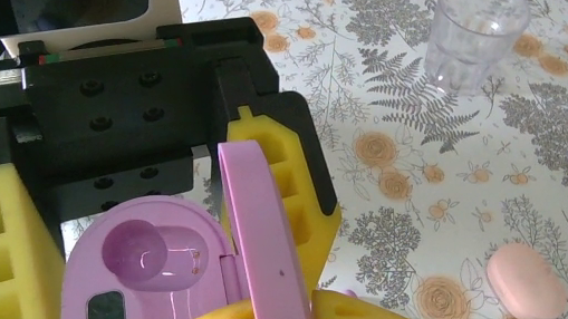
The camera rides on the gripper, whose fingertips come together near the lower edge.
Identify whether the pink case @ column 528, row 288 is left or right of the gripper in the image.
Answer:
Right.
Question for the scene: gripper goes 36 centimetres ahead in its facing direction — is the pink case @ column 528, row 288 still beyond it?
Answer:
Nope.
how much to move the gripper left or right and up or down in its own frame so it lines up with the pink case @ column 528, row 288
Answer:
Right 17.6 centimetres, down 15.5 centimetres.
